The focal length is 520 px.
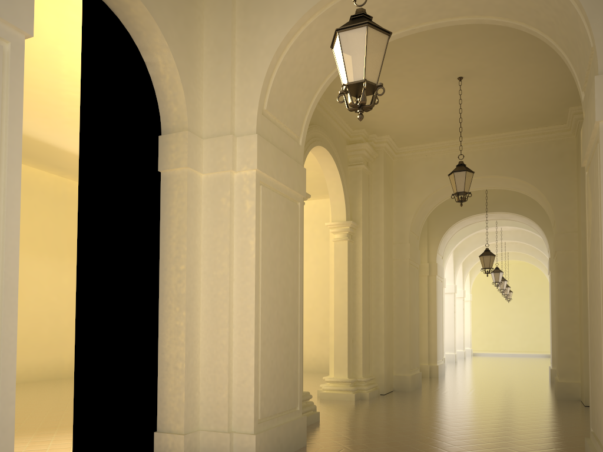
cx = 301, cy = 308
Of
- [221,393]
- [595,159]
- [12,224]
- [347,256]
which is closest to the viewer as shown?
[12,224]

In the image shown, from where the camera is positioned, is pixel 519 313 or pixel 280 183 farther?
pixel 519 313

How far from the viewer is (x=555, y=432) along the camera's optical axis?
8375 mm

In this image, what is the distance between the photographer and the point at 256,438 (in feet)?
19.8

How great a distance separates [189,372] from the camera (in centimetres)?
610

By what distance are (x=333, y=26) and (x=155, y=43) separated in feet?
7.18

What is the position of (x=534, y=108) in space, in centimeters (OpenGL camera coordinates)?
(519, 445, -1149)

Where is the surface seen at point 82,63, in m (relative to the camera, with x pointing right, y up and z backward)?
(-2.26, 2.52, -5.30)

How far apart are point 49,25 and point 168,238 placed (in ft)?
17.2

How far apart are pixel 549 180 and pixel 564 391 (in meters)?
5.12

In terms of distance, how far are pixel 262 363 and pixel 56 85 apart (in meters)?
8.28

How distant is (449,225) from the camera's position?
17960 mm

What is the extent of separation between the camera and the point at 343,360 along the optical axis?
1238 cm

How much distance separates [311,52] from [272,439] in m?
4.95

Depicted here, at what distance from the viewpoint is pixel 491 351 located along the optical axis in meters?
36.9

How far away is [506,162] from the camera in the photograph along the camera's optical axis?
13049mm

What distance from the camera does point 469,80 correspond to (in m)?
10.2

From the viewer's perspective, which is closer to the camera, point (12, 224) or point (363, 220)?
point (12, 224)

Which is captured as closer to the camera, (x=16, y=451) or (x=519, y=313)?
(x=16, y=451)

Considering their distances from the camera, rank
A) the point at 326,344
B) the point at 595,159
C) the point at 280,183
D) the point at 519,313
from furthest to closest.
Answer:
the point at 519,313 > the point at 326,344 > the point at 280,183 > the point at 595,159

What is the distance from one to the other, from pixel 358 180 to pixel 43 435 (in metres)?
8.87

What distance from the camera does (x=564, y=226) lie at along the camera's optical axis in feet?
40.9

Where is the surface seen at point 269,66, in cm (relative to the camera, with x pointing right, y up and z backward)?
(-38, 291, -620)
